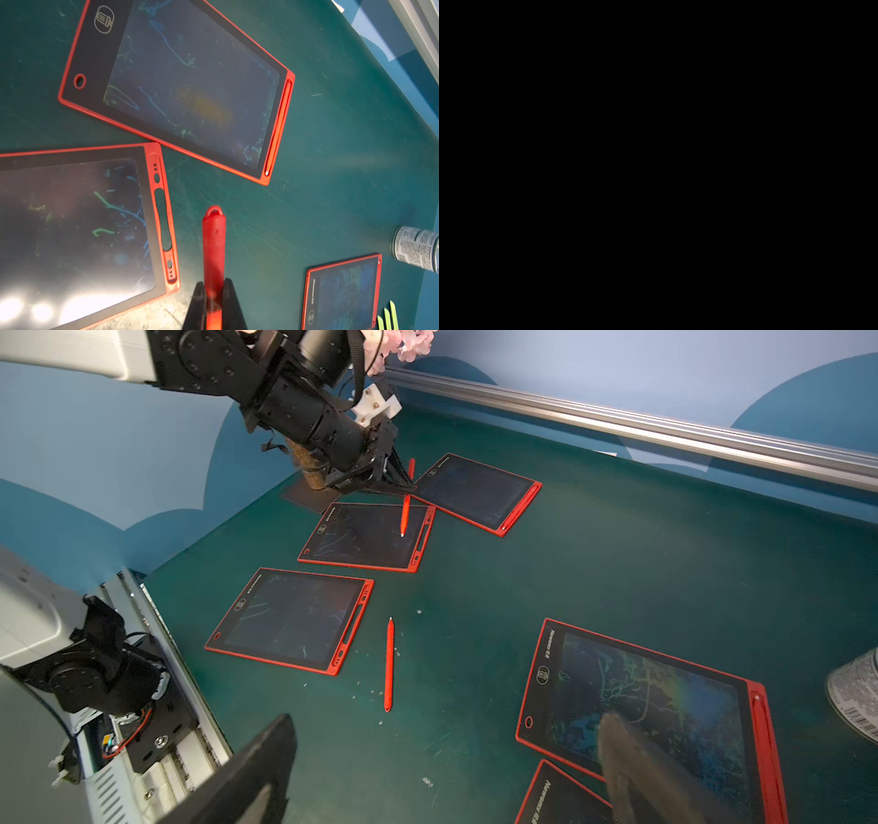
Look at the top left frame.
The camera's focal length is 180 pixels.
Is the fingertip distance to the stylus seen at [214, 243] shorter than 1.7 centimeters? no
